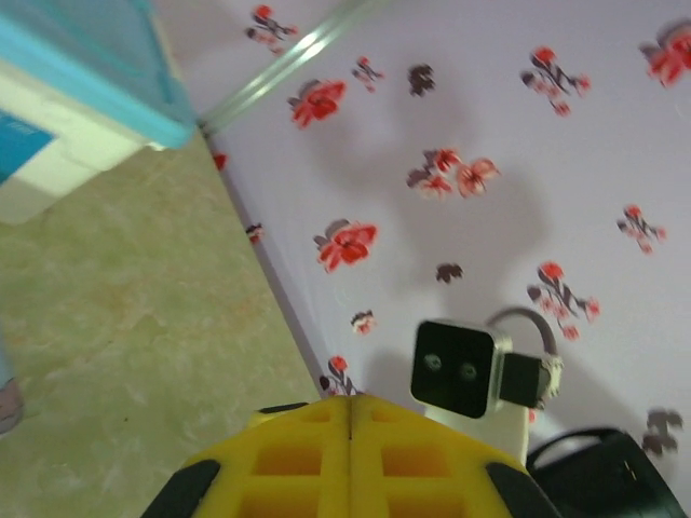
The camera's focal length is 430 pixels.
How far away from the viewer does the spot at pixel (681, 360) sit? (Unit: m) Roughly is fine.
0.57 m
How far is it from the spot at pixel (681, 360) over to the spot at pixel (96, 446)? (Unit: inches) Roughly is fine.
27 in
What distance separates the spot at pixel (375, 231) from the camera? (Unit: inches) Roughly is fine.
29 in
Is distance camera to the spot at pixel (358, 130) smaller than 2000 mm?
yes
